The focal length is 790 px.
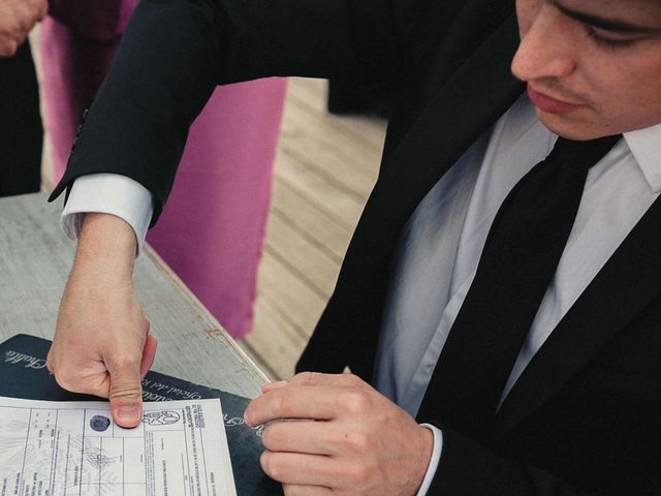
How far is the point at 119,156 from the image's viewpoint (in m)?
0.85

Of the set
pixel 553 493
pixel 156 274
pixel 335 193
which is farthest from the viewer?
pixel 335 193

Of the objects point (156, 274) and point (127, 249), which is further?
point (156, 274)

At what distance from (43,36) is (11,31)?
0.52 m

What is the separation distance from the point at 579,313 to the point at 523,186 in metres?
0.16

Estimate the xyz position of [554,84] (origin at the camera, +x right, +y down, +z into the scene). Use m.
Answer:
(0.20, -0.15, 0.71)

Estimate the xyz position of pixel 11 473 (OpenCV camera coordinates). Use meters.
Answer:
(-0.26, 0.18, 0.64)

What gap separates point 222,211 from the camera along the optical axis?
183cm

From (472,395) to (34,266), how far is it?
57 cm

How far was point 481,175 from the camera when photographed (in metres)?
0.94

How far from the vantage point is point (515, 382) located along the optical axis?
0.80 metres

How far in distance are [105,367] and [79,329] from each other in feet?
0.14

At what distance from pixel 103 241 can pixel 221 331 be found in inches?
7.4

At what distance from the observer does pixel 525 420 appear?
2.62 feet

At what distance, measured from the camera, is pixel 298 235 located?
2.84 metres

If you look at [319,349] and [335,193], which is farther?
[335,193]

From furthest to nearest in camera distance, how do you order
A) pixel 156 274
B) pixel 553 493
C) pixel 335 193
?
1. pixel 335 193
2. pixel 156 274
3. pixel 553 493

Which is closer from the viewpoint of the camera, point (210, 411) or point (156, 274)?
point (210, 411)

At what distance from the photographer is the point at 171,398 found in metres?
0.77

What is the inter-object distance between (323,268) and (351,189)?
67 cm

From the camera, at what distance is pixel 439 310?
0.97m

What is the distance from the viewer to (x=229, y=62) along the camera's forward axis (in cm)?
103

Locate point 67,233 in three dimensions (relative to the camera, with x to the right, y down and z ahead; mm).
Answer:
(-290, -17, 869)
